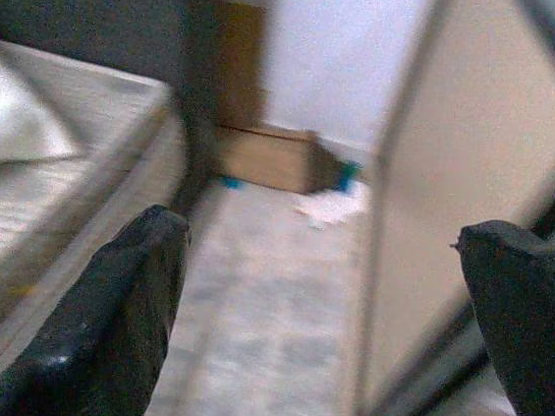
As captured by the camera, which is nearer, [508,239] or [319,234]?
[508,239]

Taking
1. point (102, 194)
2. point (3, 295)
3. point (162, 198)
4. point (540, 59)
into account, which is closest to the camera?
point (540, 59)

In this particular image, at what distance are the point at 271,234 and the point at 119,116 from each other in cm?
45.9

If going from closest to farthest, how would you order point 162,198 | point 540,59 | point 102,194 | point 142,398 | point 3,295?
point 142,398
point 540,59
point 3,295
point 102,194
point 162,198

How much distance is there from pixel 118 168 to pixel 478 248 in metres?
0.678

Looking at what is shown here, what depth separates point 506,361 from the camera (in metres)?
0.081

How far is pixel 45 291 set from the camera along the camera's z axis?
22.52 inches

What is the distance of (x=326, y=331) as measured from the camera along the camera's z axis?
2.863 ft

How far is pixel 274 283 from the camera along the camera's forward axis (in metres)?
0.941

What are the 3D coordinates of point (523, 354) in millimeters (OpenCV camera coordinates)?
(46, 28, 75)

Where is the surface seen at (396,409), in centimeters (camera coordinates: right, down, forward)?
(14.5, 24.6, 49.0)

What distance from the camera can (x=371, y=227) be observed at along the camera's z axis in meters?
1.010

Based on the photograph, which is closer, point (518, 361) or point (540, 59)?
point (518, 361)

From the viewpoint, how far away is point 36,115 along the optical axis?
0.603 metres

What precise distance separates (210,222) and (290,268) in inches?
9.38

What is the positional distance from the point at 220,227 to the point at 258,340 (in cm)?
31.3

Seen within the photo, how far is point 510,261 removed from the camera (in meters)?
0.077

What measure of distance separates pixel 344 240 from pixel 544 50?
29.90 inches

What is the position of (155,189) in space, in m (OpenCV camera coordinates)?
(-0.236, -0.035, 0.807)

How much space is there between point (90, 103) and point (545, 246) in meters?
0.818

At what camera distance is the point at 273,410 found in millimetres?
753

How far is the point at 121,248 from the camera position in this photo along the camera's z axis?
2.87 inches

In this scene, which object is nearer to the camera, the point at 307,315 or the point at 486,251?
the point at 486,251
